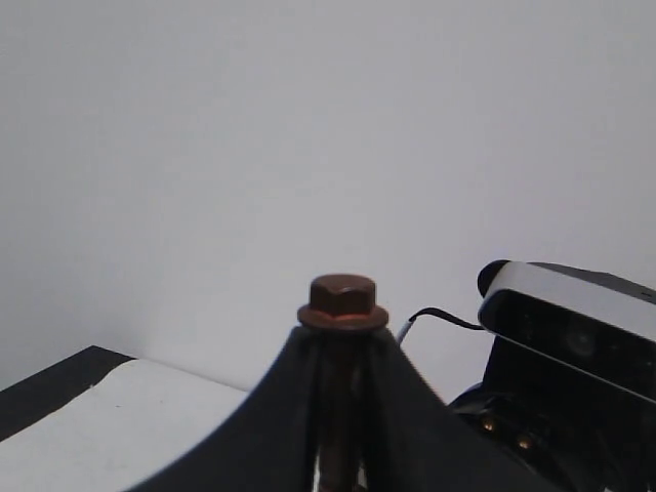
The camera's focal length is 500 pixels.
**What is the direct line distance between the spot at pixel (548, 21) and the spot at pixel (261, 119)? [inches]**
My estimate is 13 inches.

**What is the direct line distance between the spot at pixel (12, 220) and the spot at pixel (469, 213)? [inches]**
My estimate is 26 inches.

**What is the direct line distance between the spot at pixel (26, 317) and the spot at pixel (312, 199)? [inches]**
My estimate is 20 inches.

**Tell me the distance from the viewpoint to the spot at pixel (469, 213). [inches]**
I'd estimate 22 inches.

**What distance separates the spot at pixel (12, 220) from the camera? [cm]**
Its depth is about 75 centimetres.

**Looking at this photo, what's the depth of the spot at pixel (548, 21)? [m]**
Maybe 0.49 metres.

